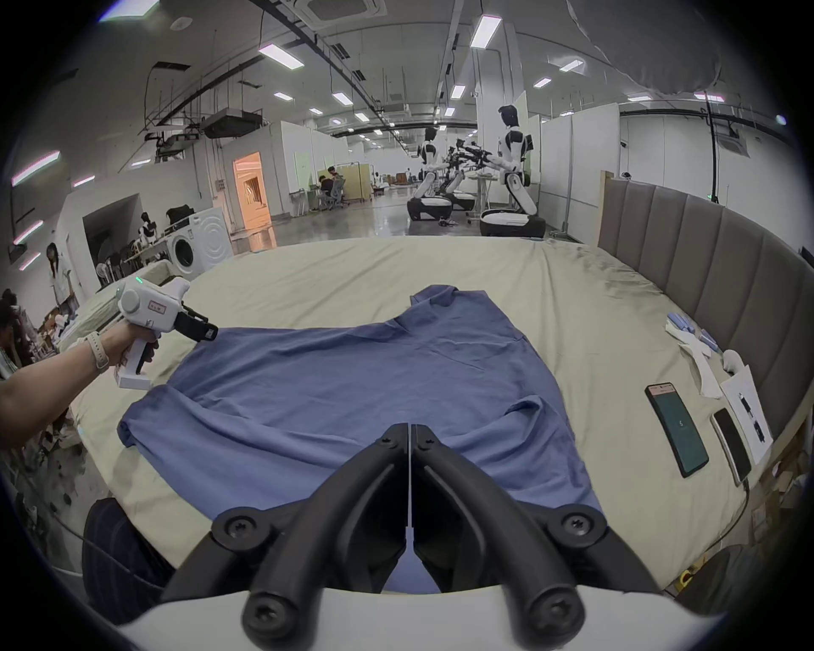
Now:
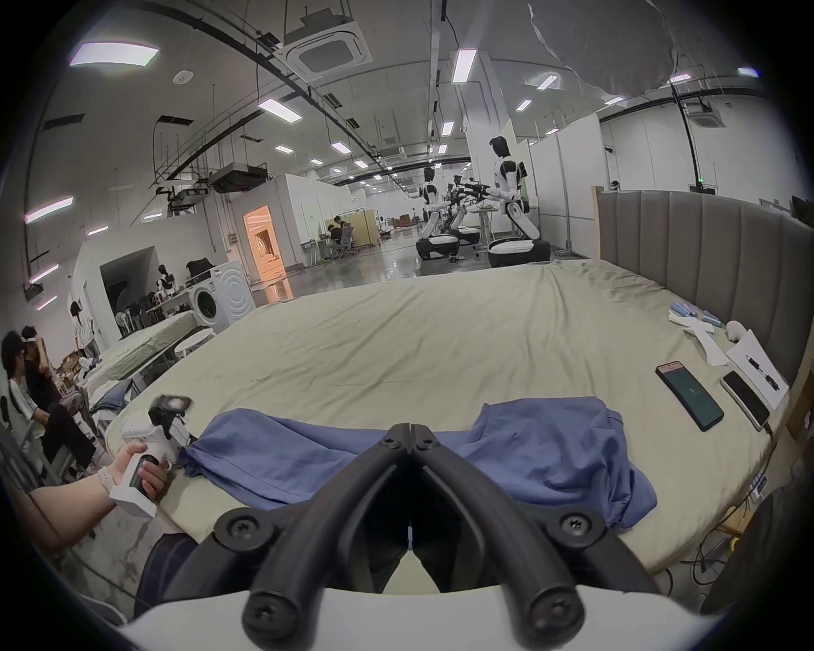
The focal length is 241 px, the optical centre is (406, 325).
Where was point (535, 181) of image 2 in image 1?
[540, 157]
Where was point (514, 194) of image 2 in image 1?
[516, 165]
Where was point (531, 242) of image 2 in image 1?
[526, 216]
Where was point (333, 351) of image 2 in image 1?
[284, 311]
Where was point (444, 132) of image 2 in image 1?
[454, 95]
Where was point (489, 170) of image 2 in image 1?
[493, 138]
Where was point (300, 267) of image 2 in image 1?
[287, 216]
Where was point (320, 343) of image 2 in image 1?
[274, 300]
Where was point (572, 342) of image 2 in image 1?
[556, 334]
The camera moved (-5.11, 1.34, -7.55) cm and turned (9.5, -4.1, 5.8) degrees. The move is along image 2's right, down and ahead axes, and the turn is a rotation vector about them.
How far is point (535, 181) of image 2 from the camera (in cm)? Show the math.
Same point in image 1: (540, 157)
Lens distortion: too large to triangulate
Estimated depth ≈ 339.4 cm
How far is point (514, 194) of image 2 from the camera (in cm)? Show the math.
Same point in image 1: (516, 165)
Lens distortion: too large to triangulate
Estimated depth ≈ 209.8 cm
